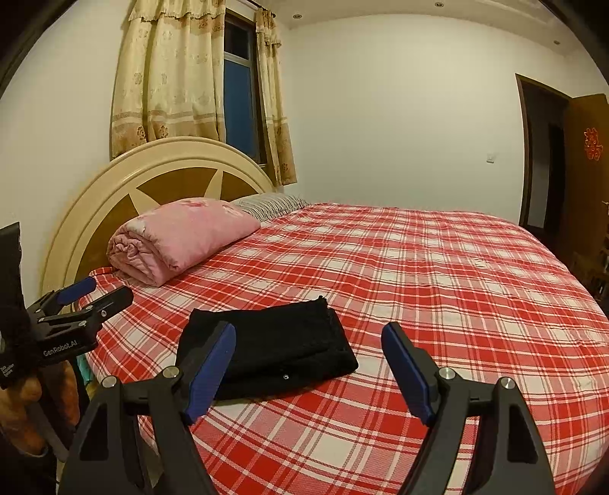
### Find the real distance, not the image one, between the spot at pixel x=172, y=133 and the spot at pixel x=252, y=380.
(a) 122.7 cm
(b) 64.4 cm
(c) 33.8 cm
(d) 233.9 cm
a

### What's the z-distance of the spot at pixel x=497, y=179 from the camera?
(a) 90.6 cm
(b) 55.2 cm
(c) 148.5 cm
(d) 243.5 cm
c

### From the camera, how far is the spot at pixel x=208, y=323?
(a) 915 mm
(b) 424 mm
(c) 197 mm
b

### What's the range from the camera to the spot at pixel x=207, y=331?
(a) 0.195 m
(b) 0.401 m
b

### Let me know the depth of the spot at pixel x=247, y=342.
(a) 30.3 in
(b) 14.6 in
b

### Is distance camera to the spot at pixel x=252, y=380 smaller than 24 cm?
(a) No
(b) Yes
a

